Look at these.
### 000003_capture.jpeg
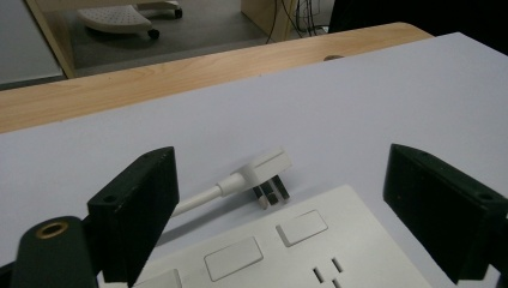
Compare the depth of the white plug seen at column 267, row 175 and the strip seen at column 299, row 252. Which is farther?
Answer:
The white plug.
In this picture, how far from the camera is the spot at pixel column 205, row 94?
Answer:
27.0 cm.
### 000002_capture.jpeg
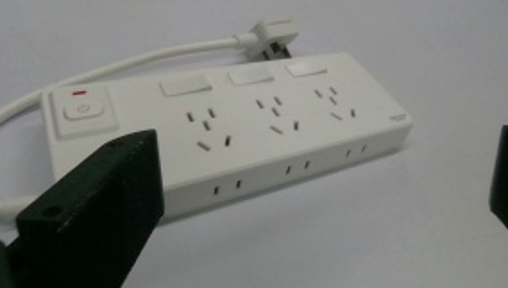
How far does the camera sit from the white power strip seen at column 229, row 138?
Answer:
21.6 cm.
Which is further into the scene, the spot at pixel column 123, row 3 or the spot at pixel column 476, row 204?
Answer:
The spot at pixel column 123, row 3.
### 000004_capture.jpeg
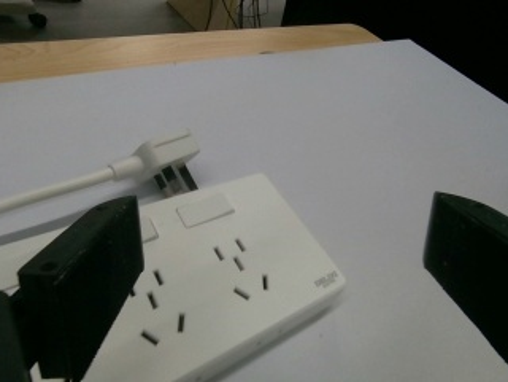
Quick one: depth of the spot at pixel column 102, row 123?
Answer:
24.8 cm.
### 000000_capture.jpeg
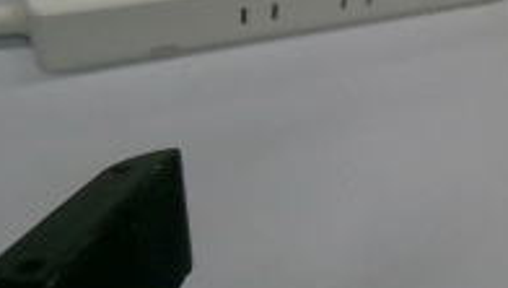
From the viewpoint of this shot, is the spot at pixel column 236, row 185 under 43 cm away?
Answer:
Yes.
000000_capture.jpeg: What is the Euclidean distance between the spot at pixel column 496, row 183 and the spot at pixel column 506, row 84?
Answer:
5.8 cm.
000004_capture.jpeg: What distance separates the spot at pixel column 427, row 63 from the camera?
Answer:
48.1 cm.
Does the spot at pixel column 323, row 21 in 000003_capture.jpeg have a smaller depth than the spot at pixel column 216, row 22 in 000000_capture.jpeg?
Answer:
No.
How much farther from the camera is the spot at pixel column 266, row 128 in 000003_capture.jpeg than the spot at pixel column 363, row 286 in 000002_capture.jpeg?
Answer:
5.1 cm.
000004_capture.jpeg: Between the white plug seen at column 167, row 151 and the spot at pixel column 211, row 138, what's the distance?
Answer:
7.3 cm.
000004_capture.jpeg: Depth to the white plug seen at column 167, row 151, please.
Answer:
19.7 cm.
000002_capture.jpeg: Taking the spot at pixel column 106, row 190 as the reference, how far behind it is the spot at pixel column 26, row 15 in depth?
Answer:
23.1 cm.
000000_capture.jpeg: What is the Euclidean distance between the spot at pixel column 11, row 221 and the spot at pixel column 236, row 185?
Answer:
6.2 cm.
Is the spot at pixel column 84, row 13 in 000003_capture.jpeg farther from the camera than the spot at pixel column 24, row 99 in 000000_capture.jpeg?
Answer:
Yes.
